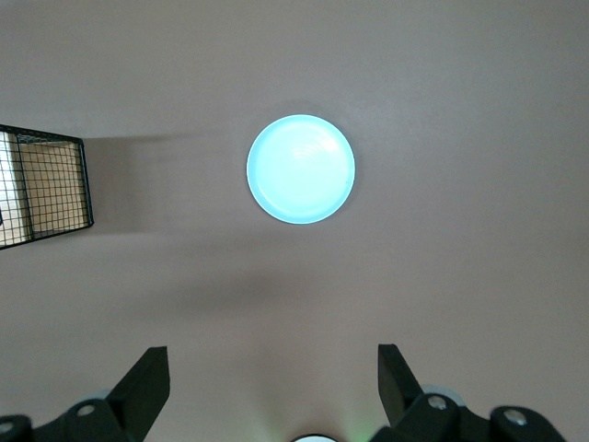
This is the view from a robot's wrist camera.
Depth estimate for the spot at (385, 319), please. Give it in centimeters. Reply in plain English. Along the camera's viewing axis, the spot at (385, 319) is 66.2 cm out.
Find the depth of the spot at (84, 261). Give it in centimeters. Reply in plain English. Looking through the camera, the spot at (84, 261) is about 65.9 cm away.
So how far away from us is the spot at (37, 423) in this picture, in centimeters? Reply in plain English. Seen from the camera, the spot at (37, 423) lies at a depth of 71.0 cm.
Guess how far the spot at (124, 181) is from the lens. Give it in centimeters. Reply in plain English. From where the picture was taken, the spot at (124, 181) is about 63.5 cm away.
